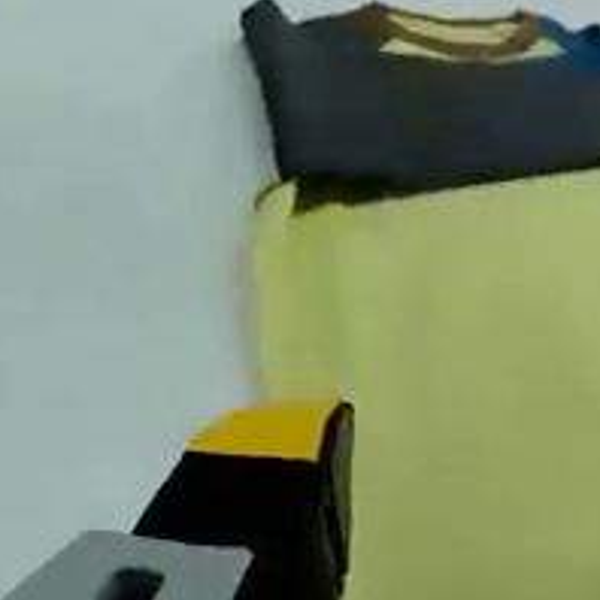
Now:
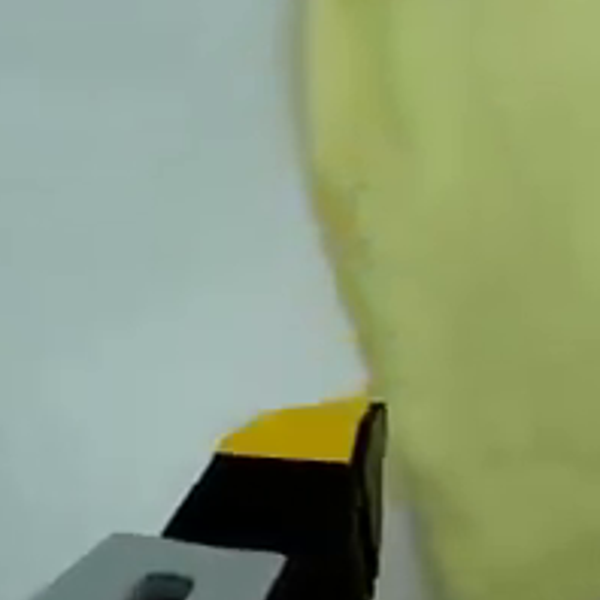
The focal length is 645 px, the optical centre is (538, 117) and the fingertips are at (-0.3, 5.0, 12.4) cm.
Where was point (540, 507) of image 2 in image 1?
out of view
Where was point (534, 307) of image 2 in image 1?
[467, 525]
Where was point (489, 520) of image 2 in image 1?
out of view
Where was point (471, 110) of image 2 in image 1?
[409, 349]
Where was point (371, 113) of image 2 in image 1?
[318, 357]
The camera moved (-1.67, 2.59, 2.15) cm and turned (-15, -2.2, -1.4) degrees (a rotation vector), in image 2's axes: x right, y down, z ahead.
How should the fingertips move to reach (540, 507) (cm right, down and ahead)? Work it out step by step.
In image 1: out of view, so can't triangulate
Depth ≈ 13.8 cm
Right of the camera ≈ 0.1 cm
Down from the camera ≈ 9.6 cm
From the fingertips = (right, down, depth) - fingertips = (0.1, 9.6, 13.8) - (-0.3, 5.0, 12.4) = (0.4, 4.6, 1.4) cm
Is that point where the fingertips would close? no
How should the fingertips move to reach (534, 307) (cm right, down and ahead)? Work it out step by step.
In image 1: (467, 525)
Lens distortion: too large to triangulate
Depth ≈ 17.6 cm
Right of the camera ≈ -0.1 cm
Down from the camera ≈ 5.4 cm
From the fingertips = (right, down, depth) - fingertips = (-0.1, 5.4, 17.6) - (-0.3, 5.0, 12.4) = (0.2, 0.4, 5.2) cm
Is that point where the fingertips would close? no
